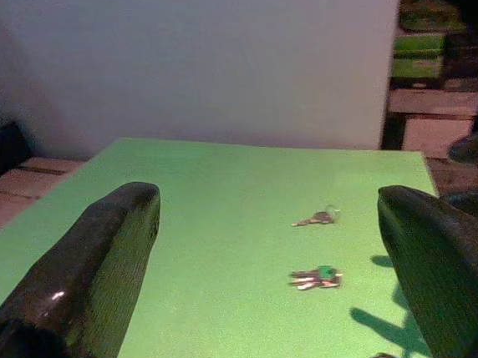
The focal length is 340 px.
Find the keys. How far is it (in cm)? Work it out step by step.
Pixel: (316, 276)
Edge pixels: (292, 279), (342, 275)
Span in the image = √((342 - 292)² + (279 - 275)²) = 50 px
Actual span ≈ 5.5 cm
Depth = focal length × actual span / span in the image = 340 × 5.5 / 50 = 37.4 cm
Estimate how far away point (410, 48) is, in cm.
88.4
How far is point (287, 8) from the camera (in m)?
0.528
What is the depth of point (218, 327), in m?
0.330
